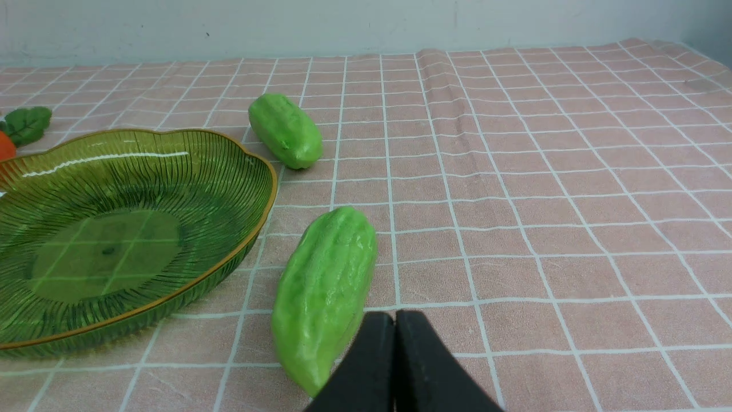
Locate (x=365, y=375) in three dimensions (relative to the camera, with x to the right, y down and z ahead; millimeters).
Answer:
(-2, 27, 86)

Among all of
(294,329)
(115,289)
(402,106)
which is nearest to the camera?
(294,329)

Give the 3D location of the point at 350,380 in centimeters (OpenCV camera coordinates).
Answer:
(-0.4, 2.7, 8.5)

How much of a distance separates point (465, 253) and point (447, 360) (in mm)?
283

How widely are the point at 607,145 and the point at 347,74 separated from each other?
0.336 meters

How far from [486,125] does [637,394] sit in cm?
33.1

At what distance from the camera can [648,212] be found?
40.5 centimetres

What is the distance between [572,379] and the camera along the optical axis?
28.2 centimetres

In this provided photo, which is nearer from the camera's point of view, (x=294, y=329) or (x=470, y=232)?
(x=294, y=329)

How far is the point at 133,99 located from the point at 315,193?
321 mm

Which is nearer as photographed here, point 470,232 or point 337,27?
point 470,232

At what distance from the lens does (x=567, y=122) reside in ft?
1.772

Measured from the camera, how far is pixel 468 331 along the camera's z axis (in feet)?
1.024

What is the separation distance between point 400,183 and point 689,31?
21.72 inches

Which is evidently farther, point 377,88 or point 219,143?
point 377,88

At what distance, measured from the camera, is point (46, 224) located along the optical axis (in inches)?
16.07

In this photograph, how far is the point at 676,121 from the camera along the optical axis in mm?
530

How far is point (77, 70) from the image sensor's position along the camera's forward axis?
71.5cm

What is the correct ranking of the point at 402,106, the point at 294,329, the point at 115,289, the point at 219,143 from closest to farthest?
the point at 294,329 → the point at 115,289 → the point at 219,143 → the point at 402,106

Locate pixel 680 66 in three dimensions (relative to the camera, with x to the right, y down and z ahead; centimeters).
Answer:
(38.1, -18.7, 65.6)

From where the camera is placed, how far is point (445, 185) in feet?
1.473

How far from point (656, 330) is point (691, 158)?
0.230 metres

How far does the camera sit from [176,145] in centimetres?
44.5
